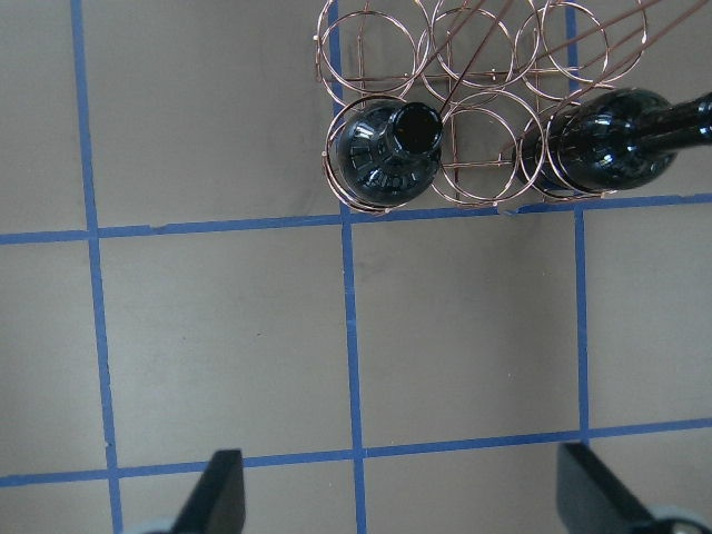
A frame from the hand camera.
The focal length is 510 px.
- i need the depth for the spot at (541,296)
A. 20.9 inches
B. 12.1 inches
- A
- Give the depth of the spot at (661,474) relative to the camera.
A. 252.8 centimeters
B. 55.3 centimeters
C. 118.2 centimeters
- B
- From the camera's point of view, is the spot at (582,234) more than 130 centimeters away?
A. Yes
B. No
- B
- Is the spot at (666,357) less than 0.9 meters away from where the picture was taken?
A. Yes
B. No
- A
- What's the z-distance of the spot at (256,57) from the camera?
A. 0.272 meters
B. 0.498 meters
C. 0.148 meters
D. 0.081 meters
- B
